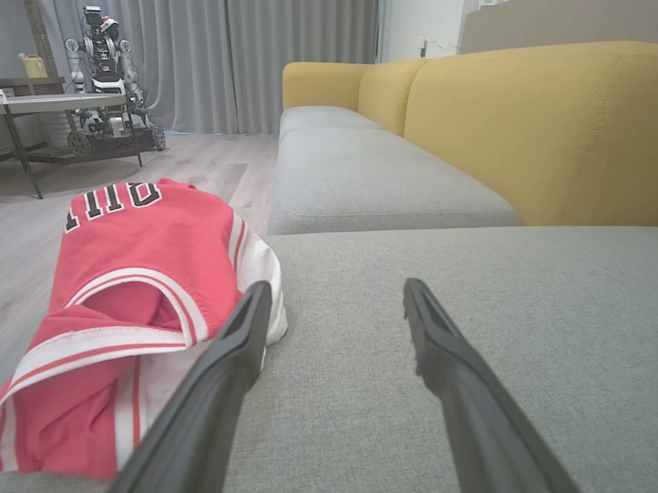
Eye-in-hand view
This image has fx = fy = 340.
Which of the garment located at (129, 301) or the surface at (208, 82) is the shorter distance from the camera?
the garment located at (129, 301)
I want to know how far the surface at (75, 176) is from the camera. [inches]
82.0 in
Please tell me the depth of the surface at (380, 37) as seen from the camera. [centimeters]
335.4 cm
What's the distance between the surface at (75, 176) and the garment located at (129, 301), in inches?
94.7 in
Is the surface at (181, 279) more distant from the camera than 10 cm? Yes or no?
yes
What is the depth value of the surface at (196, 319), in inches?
8.2 in
